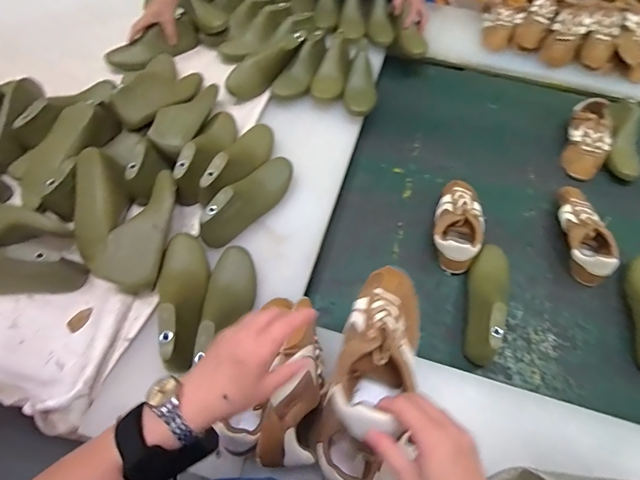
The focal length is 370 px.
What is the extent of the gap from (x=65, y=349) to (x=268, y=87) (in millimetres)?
695

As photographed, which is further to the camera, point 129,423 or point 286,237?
point 286,237

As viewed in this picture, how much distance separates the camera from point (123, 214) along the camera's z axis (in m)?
0.68

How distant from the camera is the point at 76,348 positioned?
0.58 metres

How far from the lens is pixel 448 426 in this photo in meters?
0.32

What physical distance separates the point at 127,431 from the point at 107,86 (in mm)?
786

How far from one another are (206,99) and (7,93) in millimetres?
396

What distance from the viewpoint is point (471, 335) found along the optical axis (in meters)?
0.63

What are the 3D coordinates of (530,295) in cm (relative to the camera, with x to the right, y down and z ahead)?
(40.3, 10.5, 70.7)

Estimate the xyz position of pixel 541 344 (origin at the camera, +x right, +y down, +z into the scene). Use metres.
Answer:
(0.398, 0.187, 0.664)

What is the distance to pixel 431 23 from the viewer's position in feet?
3.52

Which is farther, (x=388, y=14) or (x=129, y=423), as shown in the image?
(x=388, y=14)

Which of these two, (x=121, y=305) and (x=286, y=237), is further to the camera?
(x=286, y=237)

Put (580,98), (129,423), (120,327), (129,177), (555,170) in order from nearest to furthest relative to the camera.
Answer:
(129,423)
(120,327)
(129,177)
(555,170)
(580,98)

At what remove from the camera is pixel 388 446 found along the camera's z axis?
13.02 inches

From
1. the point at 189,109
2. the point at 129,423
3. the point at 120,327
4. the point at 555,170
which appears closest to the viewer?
the point at 129,423

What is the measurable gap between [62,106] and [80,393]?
0.58 m

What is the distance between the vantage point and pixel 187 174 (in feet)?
2.25

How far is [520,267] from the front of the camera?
0.74 metres

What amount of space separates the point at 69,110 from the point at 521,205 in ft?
3.16

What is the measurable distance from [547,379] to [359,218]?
1.478ft

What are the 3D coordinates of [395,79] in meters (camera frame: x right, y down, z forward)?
(0.204, -0.435, 1.004)

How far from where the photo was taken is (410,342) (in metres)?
0.46
